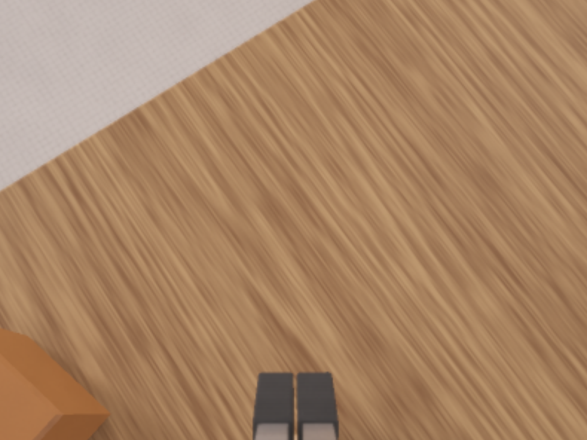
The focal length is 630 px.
Is the spot at (263, 248) less than 600 mm out from the lens?
Yep
How far is the spot at (204, 89) from the spot at (131, 385) in mm? Digits only.
132
What's the difference between how far the spot at (91, 14) is and how far the spot at (127, 372) is from the camera in mm? Digits only.
1029
What depth does the camera see the spot at (131, 385) at in mm? Digits only.
247
Need depth of the spot at (204, 89) from the camera. In mm, please. Digits only.
285
Please tell me the depth of the spot at (23, 219) as seen from the camera. In mm, please. Digits only.
267
Guess how far the spot at (199, 155) is from the lens. In mm, please. Digits only.
276
